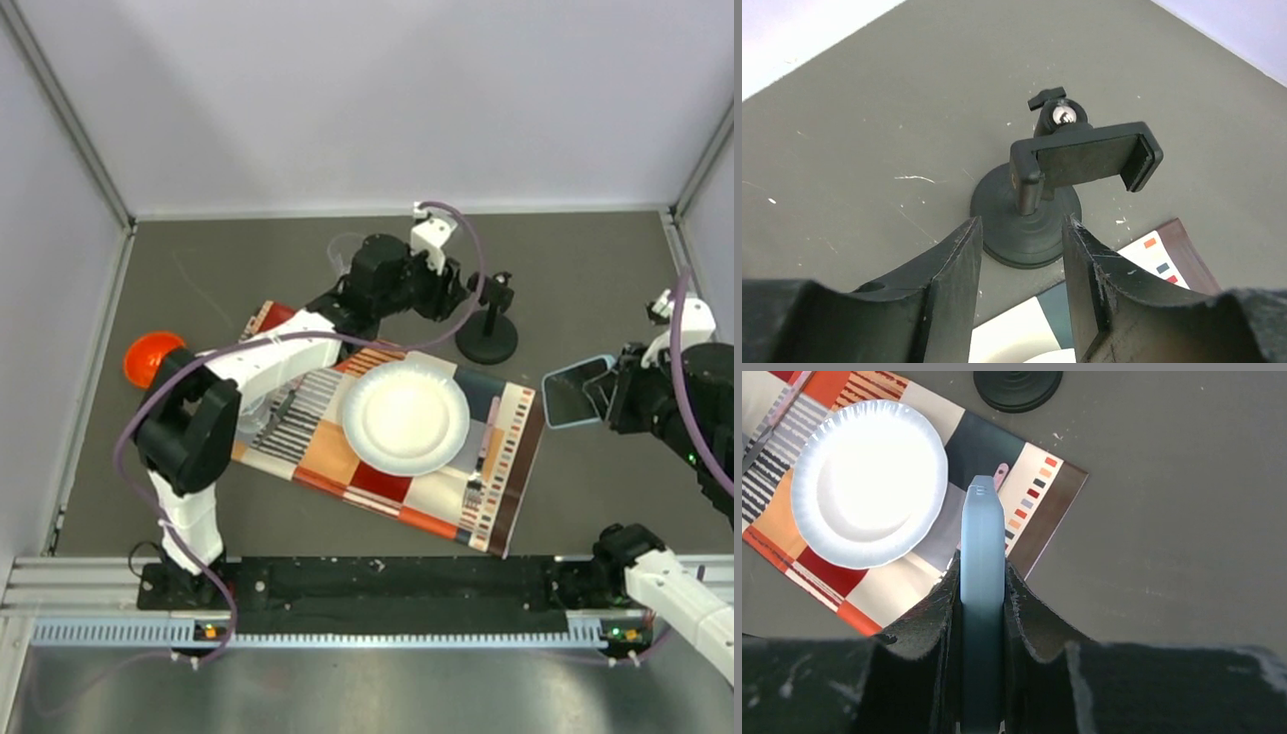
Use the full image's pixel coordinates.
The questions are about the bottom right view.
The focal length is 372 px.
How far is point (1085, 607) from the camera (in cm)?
40.4
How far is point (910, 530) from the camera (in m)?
0.426
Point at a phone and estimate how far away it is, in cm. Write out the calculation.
Position in the image: (981, 527)
Edge pixels: (961, 606), (1003, 606)
Size in pixels = 1003 - 961 = 42 px
Physical size ~ 1.1 cm
Distance = focal length * physical size / size in pixels = 372 * 1.1 / 42 = 9.7 cm
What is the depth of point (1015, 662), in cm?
6.8
